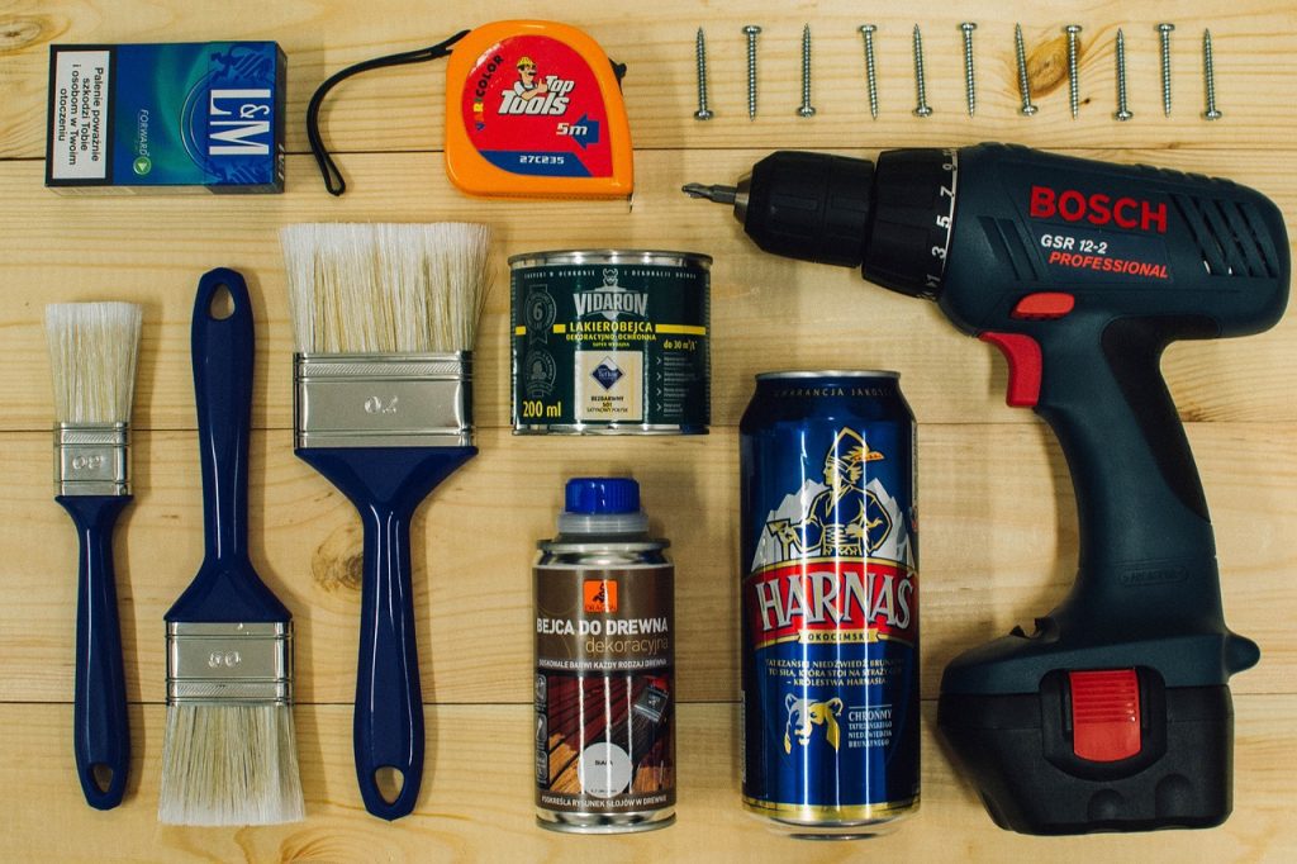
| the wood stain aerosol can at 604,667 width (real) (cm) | 4.9 |
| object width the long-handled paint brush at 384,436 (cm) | 6.3 |
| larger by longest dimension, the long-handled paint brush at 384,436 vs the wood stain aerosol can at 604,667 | long-handled paint brush |
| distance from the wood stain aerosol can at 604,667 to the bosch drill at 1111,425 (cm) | 20.3 |
